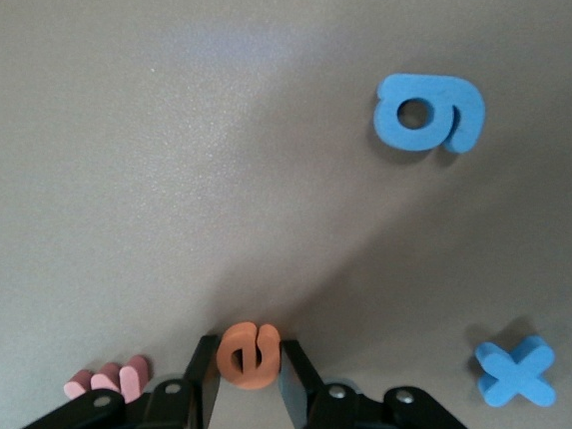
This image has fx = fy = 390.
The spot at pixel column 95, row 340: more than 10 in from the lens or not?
No.

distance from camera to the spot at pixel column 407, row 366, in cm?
About 15.0 cm.

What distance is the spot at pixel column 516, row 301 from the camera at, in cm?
About 14.0 cm.

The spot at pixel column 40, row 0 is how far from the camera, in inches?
About 5.4 in.

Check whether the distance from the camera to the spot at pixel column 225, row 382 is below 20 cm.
Yes.

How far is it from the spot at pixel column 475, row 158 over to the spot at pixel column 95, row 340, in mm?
About 167 mm.

